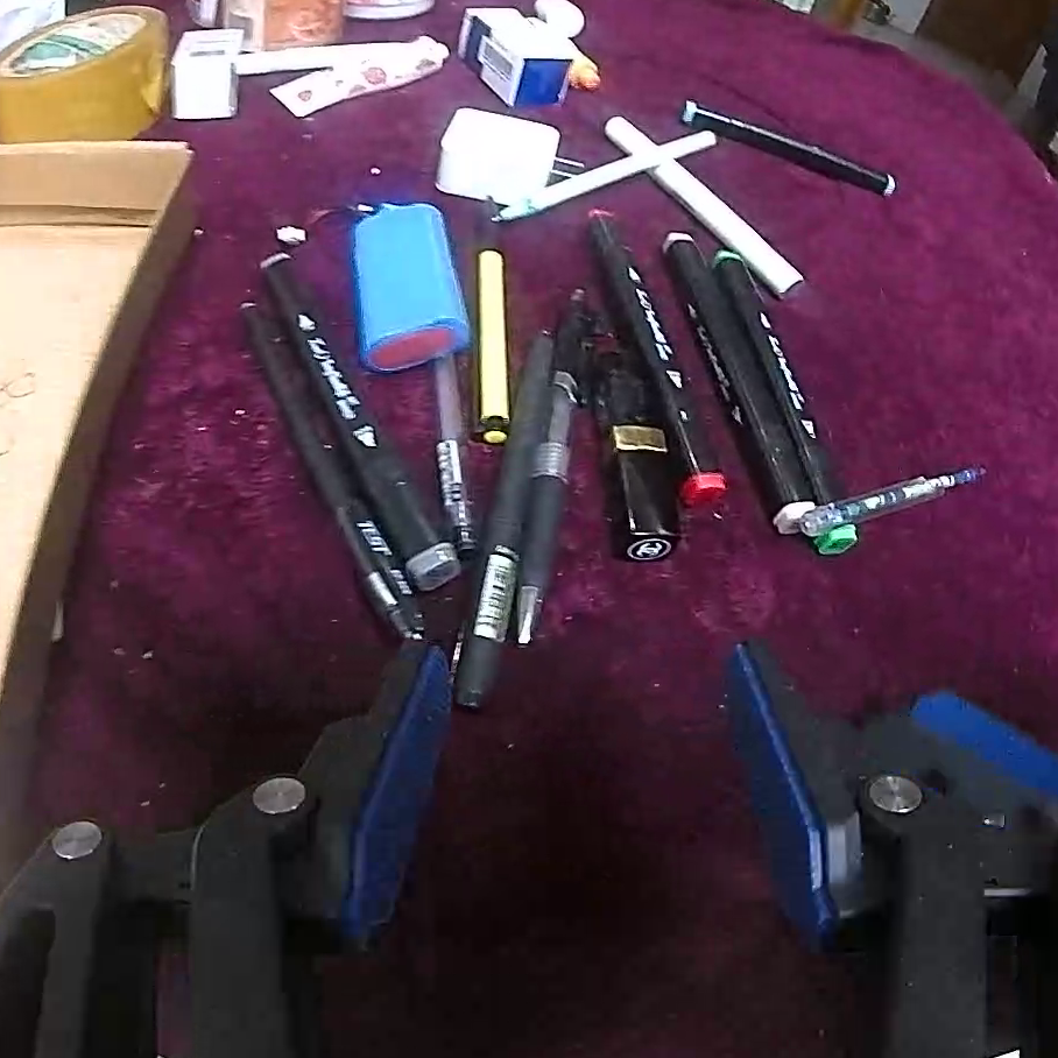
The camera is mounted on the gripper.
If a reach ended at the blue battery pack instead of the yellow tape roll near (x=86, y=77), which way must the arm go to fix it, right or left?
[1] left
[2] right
1
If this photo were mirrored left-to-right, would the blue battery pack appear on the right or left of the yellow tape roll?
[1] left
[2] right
1
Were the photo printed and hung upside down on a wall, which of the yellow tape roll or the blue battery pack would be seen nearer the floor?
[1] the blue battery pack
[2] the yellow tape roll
2
